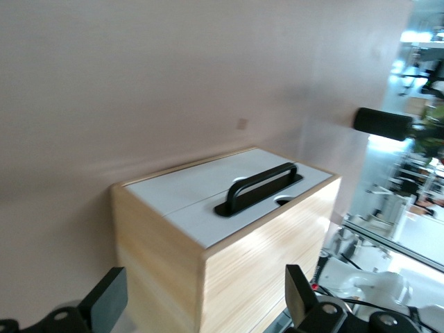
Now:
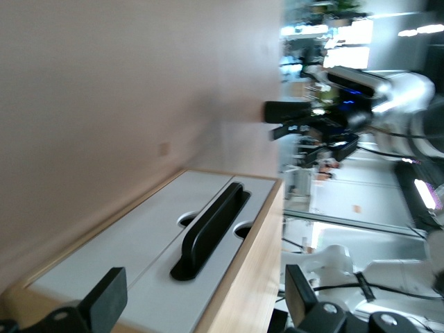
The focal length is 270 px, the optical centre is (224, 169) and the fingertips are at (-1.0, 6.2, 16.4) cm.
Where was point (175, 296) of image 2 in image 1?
[212, 222]
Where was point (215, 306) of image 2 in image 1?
[235, 237]
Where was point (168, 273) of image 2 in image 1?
[213, 208]
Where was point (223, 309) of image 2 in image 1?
[241, 242]
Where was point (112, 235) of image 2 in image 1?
[183, 175]
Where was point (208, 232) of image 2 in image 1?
[253, 192]
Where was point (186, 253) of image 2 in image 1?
[229, 199]
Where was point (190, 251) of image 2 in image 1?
[232, 197]
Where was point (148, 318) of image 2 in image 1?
[189, 227]
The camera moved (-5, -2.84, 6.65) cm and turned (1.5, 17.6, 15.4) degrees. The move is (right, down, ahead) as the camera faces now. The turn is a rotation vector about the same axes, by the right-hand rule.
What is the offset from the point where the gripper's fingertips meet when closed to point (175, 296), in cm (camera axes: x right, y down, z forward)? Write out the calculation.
Match in image 1: (212, 222)
Lens distortion: small
With the camera's turn undone = (212, 222) rotated by (-1.5, -17.6, -15.4) degrees = (143, 245)
Shift in y = 245 - 296 = -51 px
Pixels from centre = 245 - 169 = 76 px
Depth = (focal length * move down - pixels from centre * move ahead) / shift = (270 * (-2.84) - 76 * 6.65) / (-51) = (-766.8 - 505.4) / (-51) = -1272.2 / (-51) = 24.9 cm
Right of the camera = (x - centre x) * depth / focal length = (175 - 224) * 24.9 / 270 = -4.5 cm
Down from the camera = (y - centre y) * depth / focal length = (296 - 169) * 24.9 / 270 = 11.7 cm
From the fingertips = (right, down, depth) - fingertips = (-4.5, 11.7, 24.9) - (-1.0, 6.2, 16.4) = (-3.5, 5.5, 8.5) cm
Is that point where the fingertips would close? no
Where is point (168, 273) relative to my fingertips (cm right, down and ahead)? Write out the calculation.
Match in image 1: (213, 208)
Lens distortion: small
With the camera's turn undone = (213, 208) rotated by (-1.5, -17.6, -15.4) degrees = (140, 231)
Shift in y = 231 - 273 = -42 px
Pixels from centre = 231 - 169 = 62 px
Depth = (focal length * move down - pixels from centre * move ahead) / shift = (270 * (-2.84) - 62 * 6.65) / (-42) = (-766.8 - 412.3) / (-42) = -1179.1 / (-42) = 28.1 cm
Right of the camera = (x - centre x) * depth / focal length = (168 - 224) * 28.1 / 270 = -5.8 cm
Down from the camera = (y - centre y) * depth / focal length = (273 - 169) * 28.1 / 270 = 10.8 cm
From the fingertips = (right, down, depth) - fingertips = (-5.8, 10.8, 28.1) - (-1.0, 6.2, 16.4) = (-4.8, 4.6, 11.7) cm
Is that point where the fingertips would close? no
